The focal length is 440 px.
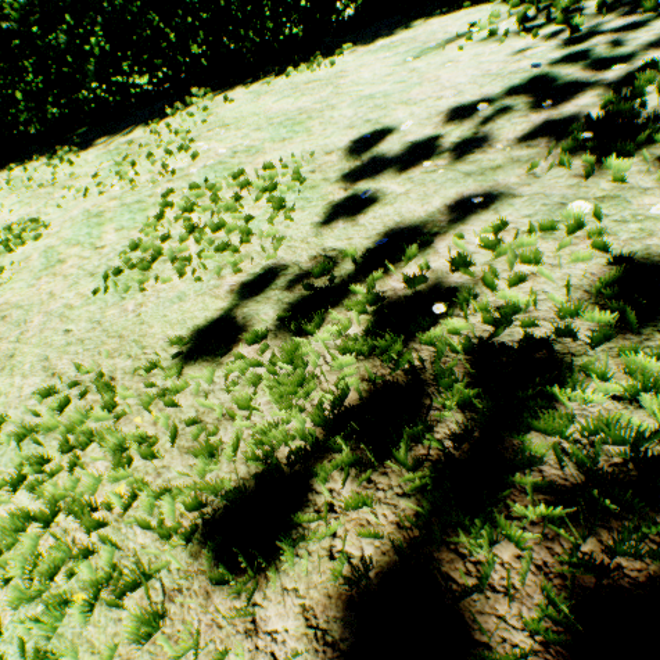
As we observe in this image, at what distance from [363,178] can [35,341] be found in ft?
8.62

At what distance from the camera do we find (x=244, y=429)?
186 centimetres

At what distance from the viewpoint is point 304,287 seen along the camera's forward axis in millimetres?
2474

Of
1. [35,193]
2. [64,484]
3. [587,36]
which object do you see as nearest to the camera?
[64,484]

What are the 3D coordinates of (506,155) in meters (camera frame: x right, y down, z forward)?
(1.06, -1.05, 2.86)

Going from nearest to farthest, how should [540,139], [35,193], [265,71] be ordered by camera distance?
[540,139]
[35,193]
[265,71]

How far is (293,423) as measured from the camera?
1.80m

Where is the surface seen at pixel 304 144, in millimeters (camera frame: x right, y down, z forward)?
(-253, -1679, 4164)

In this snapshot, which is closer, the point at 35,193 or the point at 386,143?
the point at 386,143

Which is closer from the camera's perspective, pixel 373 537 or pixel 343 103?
pixel 373 537

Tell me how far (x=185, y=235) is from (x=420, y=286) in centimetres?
207

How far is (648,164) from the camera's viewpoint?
2348 mm

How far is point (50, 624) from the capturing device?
4.46 ft

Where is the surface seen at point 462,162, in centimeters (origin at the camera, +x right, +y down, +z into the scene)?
(83, -106, 299)

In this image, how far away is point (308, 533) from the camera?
1.41 meters

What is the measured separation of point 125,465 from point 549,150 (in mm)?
2737

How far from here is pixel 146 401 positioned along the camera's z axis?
2137 millimetres

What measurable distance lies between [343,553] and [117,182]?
17.7ft

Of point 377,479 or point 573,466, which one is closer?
point 573,466

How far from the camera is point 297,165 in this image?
3.75 meters

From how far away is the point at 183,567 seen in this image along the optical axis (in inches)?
56.1

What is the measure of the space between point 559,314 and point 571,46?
341cm

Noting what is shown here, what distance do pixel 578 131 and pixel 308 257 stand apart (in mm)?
1673
